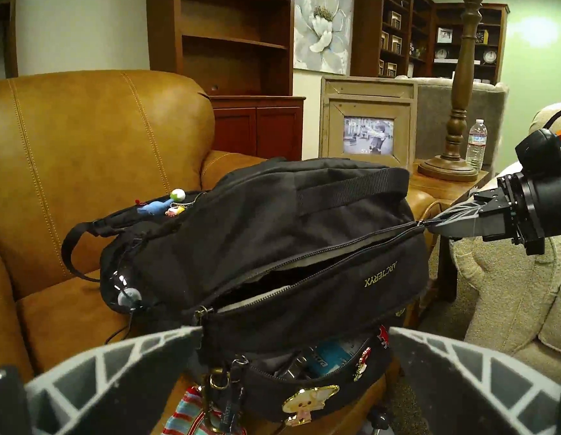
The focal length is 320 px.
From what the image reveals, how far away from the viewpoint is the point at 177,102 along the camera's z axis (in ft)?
2.936

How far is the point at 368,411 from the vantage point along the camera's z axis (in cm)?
67.2

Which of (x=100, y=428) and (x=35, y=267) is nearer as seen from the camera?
(x=100, y=428)

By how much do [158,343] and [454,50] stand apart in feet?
15.951

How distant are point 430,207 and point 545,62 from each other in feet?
13.987

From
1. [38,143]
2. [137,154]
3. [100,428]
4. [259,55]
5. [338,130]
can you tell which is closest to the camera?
[100,428]

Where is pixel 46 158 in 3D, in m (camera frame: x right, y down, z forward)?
(-0.502, -0.134, 0.638)

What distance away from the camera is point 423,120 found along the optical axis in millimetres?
1942

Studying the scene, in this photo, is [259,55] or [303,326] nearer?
[303,326]

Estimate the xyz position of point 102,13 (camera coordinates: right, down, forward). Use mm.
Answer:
(-933, -1077, 1522)

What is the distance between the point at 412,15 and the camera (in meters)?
3.322

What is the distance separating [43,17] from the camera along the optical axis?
1.318 metres

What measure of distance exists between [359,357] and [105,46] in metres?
1.956

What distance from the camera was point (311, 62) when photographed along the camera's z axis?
268.6cm

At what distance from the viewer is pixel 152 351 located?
3.39 inches

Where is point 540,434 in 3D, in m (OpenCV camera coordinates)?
(0.052, 0.042, 0.047)

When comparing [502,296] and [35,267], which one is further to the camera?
[502,296]

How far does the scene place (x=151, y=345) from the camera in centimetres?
8.8

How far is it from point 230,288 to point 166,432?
0.571ft

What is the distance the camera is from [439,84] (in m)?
1.834

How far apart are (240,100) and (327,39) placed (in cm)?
146.3

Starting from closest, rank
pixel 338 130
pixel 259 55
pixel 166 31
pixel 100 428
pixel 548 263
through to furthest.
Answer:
pixel 100 428 → pixel 548 263 → pixel 338 130 → pixel 166 31 → pixel 259 55
